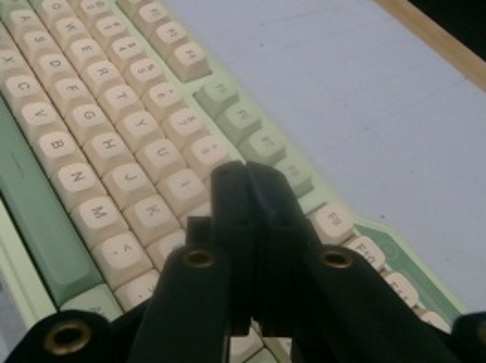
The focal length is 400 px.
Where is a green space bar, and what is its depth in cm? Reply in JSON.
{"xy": [41, 219], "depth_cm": 15.1}
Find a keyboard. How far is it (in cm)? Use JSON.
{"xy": [92, 112], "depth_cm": 18.3}
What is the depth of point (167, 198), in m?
0.170
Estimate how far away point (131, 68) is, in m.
0.202
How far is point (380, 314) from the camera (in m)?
0.060
